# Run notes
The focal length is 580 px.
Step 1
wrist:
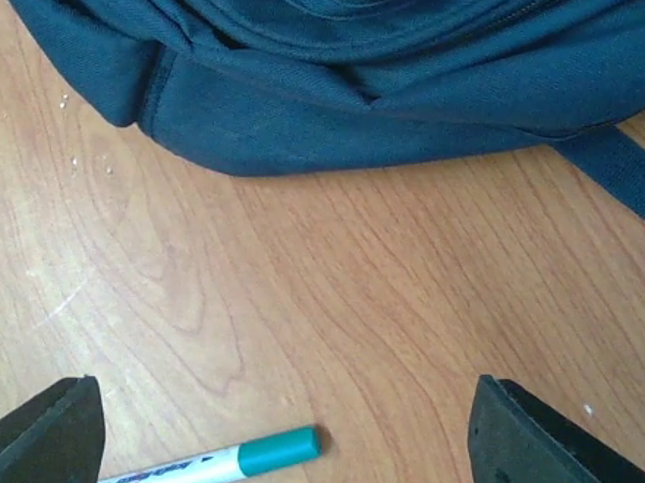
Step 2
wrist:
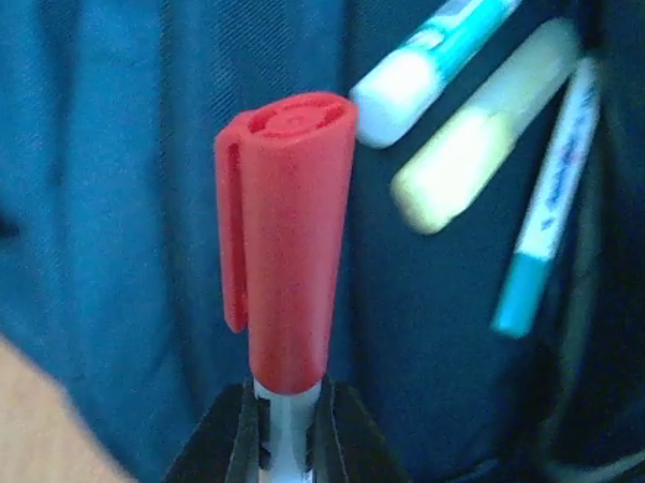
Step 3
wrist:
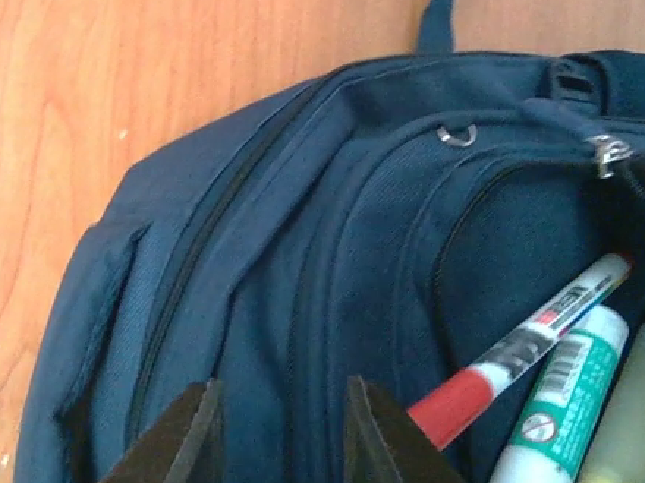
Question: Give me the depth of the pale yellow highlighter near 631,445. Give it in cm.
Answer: About 20.3 cm.

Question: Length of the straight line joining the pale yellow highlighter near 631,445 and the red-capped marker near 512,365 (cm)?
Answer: About 7.0 cm.

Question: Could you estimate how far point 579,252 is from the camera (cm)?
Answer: About 20.8 cm.

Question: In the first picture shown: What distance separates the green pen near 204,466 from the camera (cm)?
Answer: About 22.7 cm.

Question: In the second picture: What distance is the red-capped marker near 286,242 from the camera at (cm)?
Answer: About 6.9 cm.

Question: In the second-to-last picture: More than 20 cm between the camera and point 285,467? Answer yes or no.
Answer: No.

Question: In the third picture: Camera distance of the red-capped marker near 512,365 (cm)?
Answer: About 16.8 cm.

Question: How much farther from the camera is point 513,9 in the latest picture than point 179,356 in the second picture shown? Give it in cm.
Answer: 17.9 cm.

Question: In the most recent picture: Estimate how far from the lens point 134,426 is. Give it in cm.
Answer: About 16.2 cm.

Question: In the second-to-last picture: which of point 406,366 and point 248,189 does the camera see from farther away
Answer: Point 406,366.

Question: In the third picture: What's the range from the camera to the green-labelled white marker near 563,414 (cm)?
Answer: About 18.1 cm.

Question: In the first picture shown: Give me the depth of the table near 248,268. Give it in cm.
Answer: About 24.9 cm.

